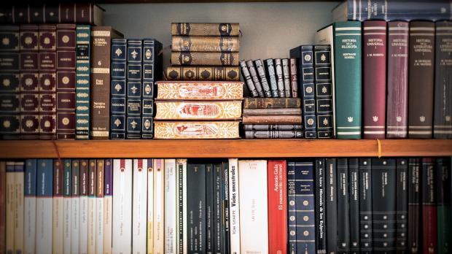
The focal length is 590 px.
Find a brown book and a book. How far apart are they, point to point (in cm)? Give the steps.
Brown book: at (420, 79), depth ~ 109.0 cm
Book: at (396, 79), depth ~ 109.0 cm
Offset in the image plane ~ 4.3 cm
Depth offset = 109.0 - 109.0 = 0.0 cm
Distance = sqrt(offset in the image plane**2 + depth offset**2) = sqrt(4.3**2 + 0.0**2) = 4.3 cm
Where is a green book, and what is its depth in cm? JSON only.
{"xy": [347, 78], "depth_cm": 109.4}
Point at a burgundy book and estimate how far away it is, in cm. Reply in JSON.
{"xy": [374, 77], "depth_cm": 109.1}
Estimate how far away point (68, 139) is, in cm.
109.8
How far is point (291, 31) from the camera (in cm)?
126.1
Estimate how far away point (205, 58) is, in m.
1.12
